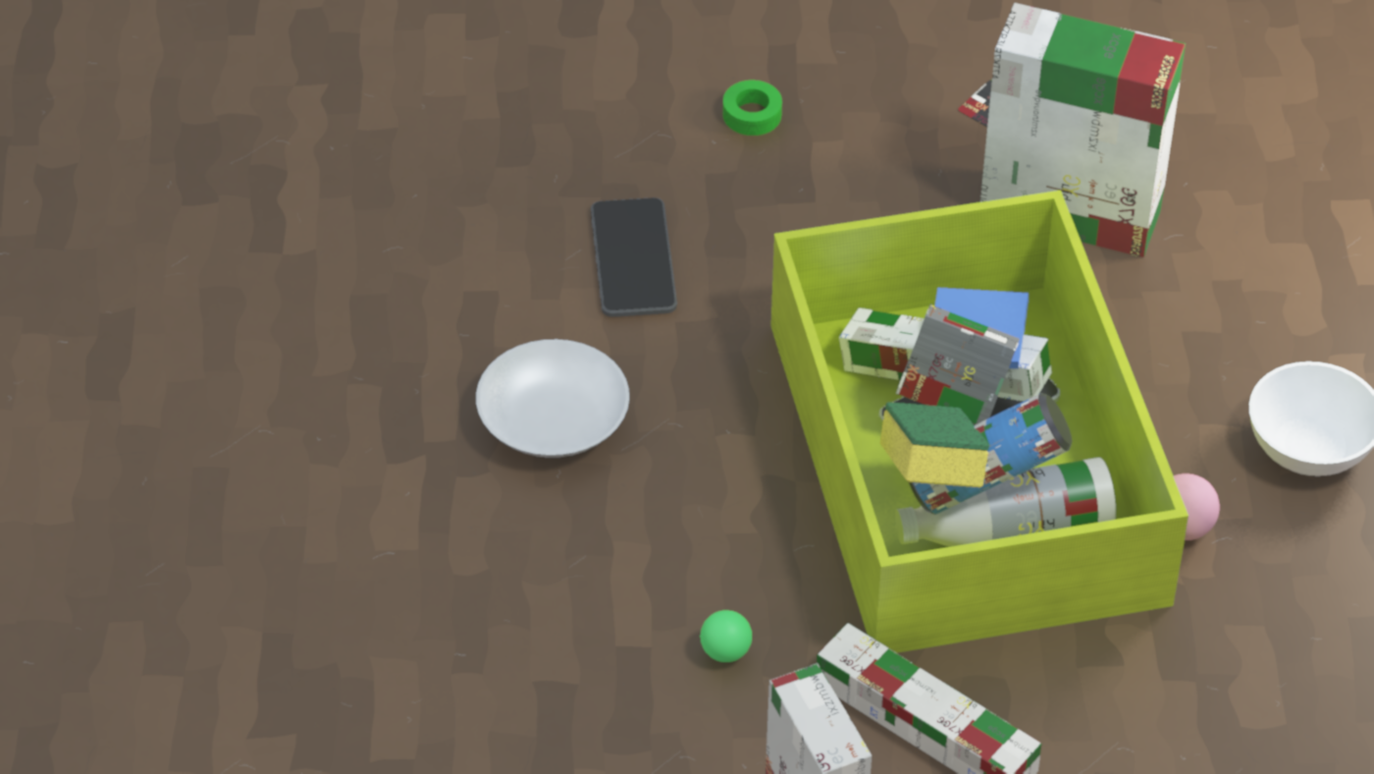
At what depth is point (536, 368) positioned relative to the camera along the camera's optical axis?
3337 millimetres

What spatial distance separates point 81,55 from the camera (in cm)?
361.2

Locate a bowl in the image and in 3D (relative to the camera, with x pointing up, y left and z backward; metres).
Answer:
(553, 398), at (-0.010, 0.118, -3.325)

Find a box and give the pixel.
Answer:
(924, 708)

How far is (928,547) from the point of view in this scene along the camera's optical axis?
3.218 meters

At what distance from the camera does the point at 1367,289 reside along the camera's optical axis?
11.238 feet

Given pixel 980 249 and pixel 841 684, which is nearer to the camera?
pixel 841 684

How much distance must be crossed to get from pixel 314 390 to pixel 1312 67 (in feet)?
3.344

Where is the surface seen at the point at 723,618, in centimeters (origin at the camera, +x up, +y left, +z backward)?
(-19.1, -3.0, -311.6)

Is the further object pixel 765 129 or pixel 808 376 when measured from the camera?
pixel 765 129

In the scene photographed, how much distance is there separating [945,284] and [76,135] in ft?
2.733

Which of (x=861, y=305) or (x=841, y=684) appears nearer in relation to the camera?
(x=841, y=684)

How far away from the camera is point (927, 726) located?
10.014 feet

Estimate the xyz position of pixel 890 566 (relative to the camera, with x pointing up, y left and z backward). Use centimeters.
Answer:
(-14.5, -16.5, -305.6)

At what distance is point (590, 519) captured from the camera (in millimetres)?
3239

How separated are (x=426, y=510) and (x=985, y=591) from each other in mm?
493

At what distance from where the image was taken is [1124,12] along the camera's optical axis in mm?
3665

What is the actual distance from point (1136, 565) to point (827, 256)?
411 millimetres

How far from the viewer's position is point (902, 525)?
3.179 metres
